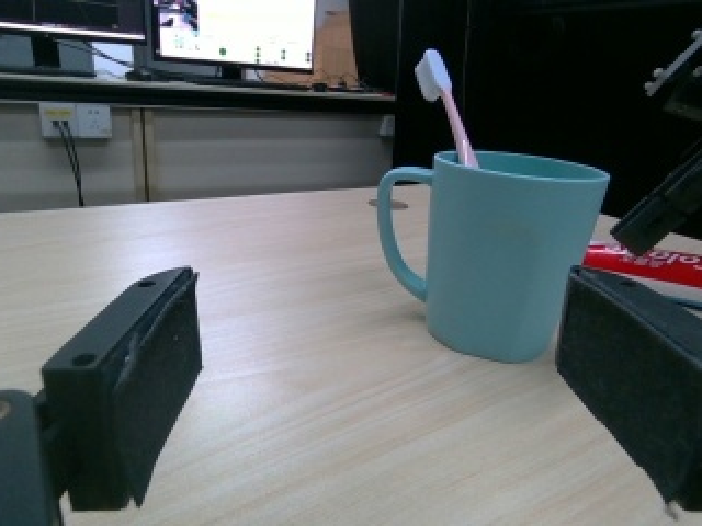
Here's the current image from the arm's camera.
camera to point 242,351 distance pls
approximately 245 millimeters
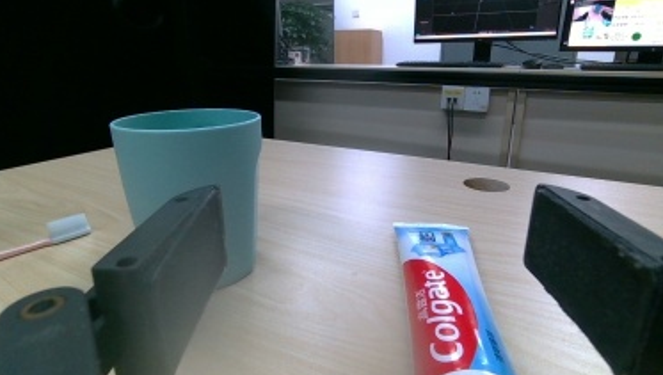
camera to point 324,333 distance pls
approximately 201 millimeters
